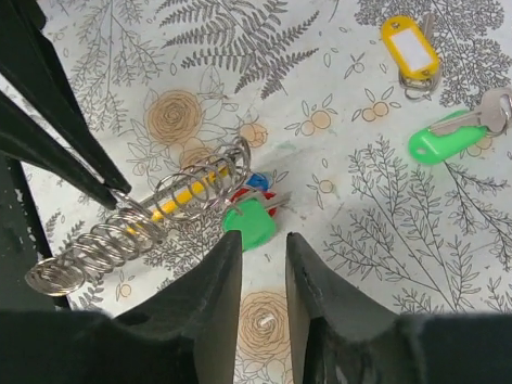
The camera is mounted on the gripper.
Moving your eyes downward from the top of the picture, which do you hit first: the green tag near (429, 149) or the yellow-tagged key near (411, 51)?
Answer:
the yellow-tagged key
Suppose a fan blew on the green tag near (429, 149) from the side that faces away from the centre of the picture. Which way would it get pushed, left or right?
Answer:
left
